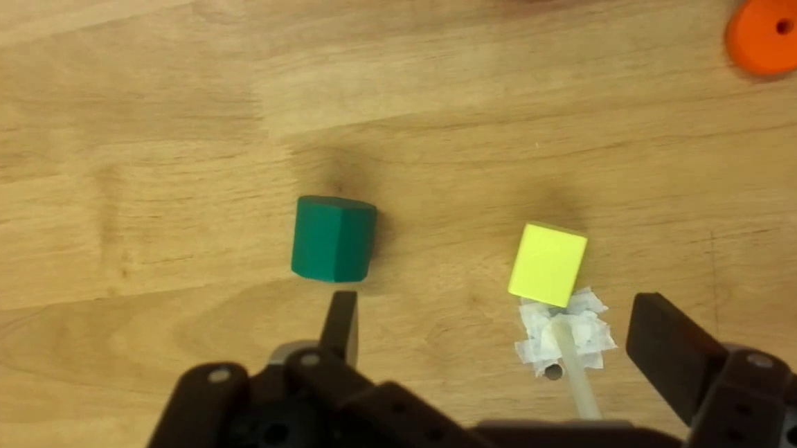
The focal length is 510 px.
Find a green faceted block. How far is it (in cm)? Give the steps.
Position in the image: (334, 239)
Edge pixels: (294, 236), (374, 243)
Size in the image = sqrt((374 - 294)**2 + (243 - 236)**2) = 80 px
Physical size ~ 4.0 cm
Depth = focal length * physical size / size in the image = 510 * 4.0 / 80 = 25.5 cm
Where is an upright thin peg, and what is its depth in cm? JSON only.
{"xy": [577, 378], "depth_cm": 21.6}
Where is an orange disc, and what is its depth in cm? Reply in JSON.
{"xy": [777, 35], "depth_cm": 22.0}
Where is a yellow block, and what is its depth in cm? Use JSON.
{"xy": [548, 264], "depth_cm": 23.2}
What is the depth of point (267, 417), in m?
0.11
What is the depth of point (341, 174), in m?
0.27
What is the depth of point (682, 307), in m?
0.26
